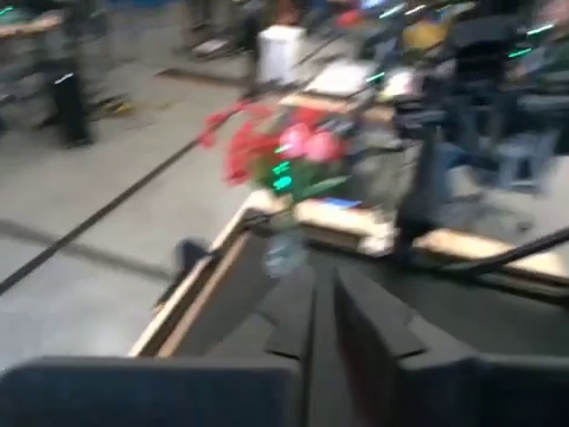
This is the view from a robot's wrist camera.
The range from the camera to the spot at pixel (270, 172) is 0.6 meters.
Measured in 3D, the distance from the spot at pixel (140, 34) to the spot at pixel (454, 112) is 6.3 meters.
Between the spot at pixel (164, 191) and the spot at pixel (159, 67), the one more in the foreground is the spot at pixel (164, 191).
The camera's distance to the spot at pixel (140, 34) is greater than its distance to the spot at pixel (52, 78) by 2.8 meters.
